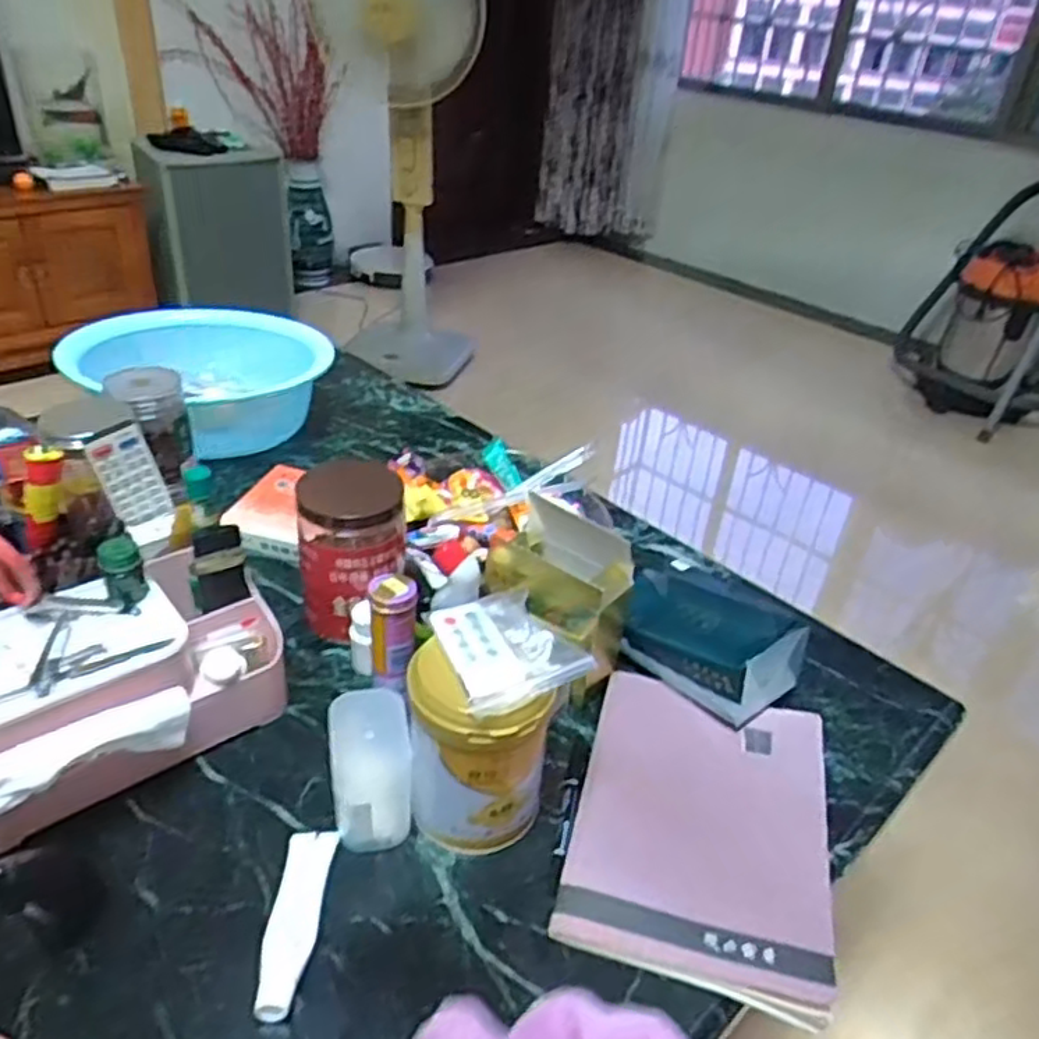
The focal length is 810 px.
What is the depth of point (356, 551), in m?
0.699
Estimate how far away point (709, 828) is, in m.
0.601
